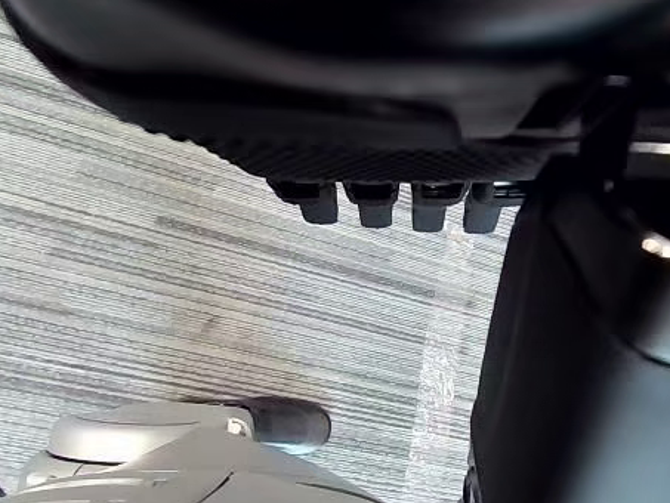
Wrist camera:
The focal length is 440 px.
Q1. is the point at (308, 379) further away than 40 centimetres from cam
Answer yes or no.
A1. Yes

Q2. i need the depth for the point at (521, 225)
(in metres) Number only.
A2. 0.052

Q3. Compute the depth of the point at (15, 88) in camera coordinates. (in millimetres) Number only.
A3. 592

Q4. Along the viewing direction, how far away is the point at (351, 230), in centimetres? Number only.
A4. 57.2

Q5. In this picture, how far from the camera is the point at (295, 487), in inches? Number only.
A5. 3.3

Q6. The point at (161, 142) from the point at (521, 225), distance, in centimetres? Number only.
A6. 58.6

